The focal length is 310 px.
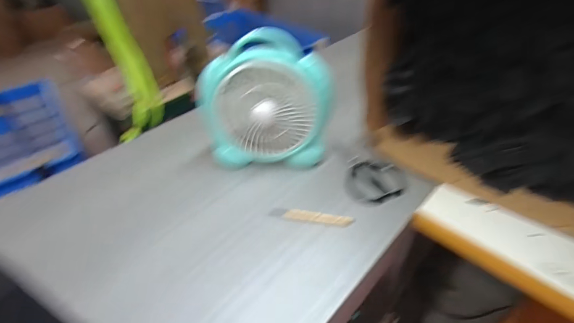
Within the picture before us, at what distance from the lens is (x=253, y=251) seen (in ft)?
1.637

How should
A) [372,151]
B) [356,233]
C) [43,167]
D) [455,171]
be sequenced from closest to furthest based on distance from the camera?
[356,233], [455,171], [372,151], [43,167]

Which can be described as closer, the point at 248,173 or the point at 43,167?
the point at 248,173

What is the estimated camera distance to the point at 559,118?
0.474m

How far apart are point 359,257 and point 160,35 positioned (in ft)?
2.456

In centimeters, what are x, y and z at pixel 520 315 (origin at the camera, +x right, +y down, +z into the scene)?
(53.3, 35.1, 70.0)

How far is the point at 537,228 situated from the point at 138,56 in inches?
36.20

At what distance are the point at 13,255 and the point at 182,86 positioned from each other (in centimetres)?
56.7

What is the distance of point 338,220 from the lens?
526mm

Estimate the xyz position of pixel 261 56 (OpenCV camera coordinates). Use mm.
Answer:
(-44, -179, 523)

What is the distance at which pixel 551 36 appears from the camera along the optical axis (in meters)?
0.446

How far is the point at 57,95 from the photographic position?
5.011 feet

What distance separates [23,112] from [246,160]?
1.623 meters

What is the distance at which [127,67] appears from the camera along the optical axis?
804mm

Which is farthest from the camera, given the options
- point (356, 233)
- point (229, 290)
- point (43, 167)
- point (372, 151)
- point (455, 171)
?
point (43, 167)

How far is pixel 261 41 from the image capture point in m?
0.515

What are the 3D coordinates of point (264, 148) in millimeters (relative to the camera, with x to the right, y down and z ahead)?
(-44, -26, 615)

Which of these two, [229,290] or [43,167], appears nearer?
[229,290]

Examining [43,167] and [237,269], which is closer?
[237,269]

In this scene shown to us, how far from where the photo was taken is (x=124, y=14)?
75.6cm

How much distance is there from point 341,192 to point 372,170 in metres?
0.082

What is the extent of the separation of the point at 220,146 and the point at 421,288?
2.910 ft

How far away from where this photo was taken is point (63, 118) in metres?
1.517
